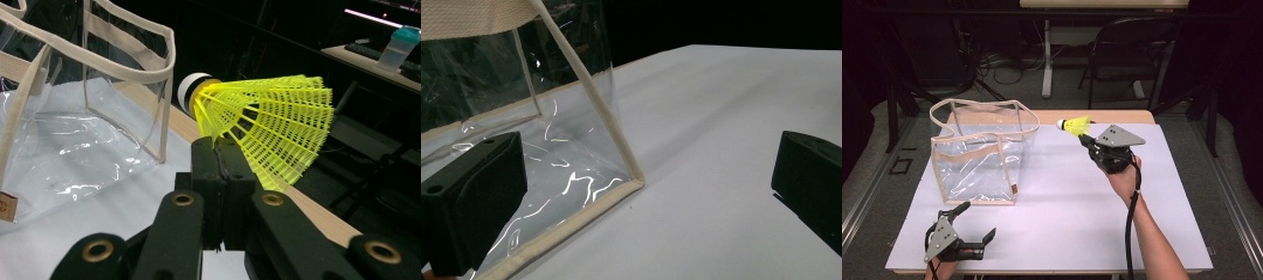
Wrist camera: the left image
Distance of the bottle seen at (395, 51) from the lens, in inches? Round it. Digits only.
36

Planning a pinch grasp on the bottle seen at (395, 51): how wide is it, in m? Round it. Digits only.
0.08

